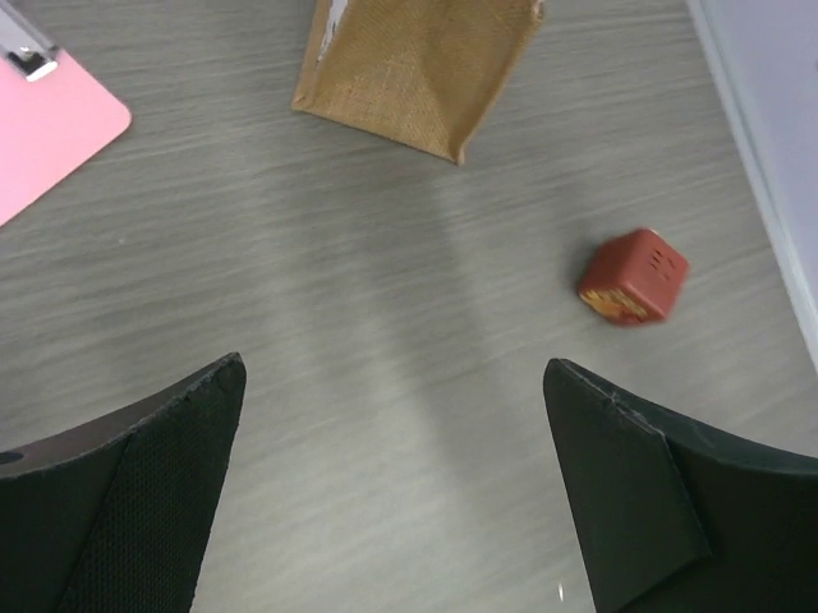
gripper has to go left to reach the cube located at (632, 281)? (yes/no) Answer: no
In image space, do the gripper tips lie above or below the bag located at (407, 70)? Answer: below
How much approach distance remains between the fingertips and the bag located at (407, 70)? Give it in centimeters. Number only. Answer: 28.5
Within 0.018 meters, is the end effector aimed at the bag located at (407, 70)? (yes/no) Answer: no
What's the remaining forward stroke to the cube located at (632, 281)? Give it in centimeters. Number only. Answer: 17.3
